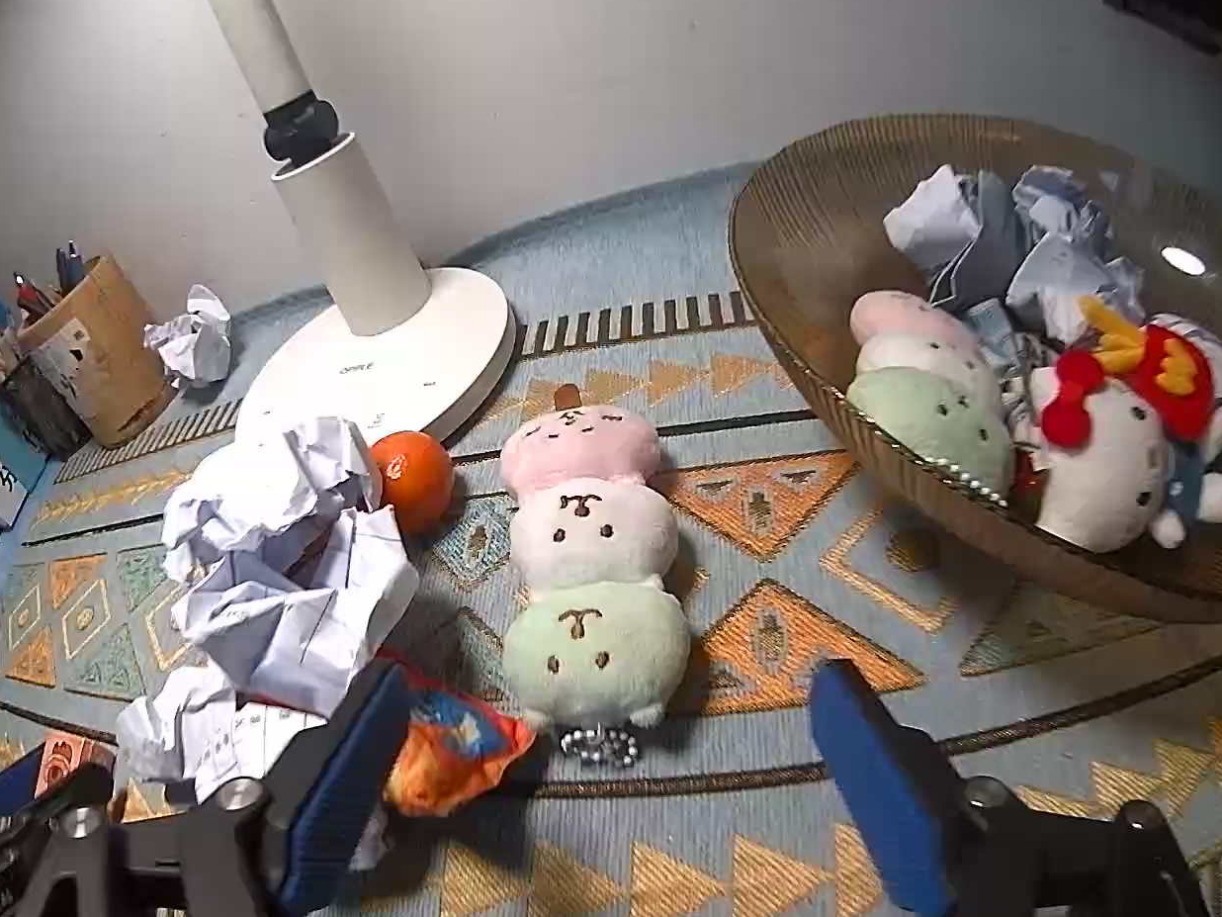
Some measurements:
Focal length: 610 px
Question: To bring the camera into contact with one of the orange seen at (413, 467) or the plush toy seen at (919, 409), which needs less travel?
Answer: The plush toy.

Question: If the two objects were actually the same size, which would look smaller in the image, the orange seen at (413, 467) or the plush toy?
Answer: The orange.

Question: A speaker who always confuses left and right asks for 'the left one' of the pink plush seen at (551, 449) and the plush toy in this picture. Which do they actually want, the plush toy or the pink plush?
Answer: The plush toy.

Question: With pixel x increasing to the right, is the image centre's x minus the plush toy's x-coordinate negative or positive?
Answer: Negative.

Question: After turning this image 90 degrees to the left, is the basket seen at (809, 243) in the bottom or top half?
Answer: Top.

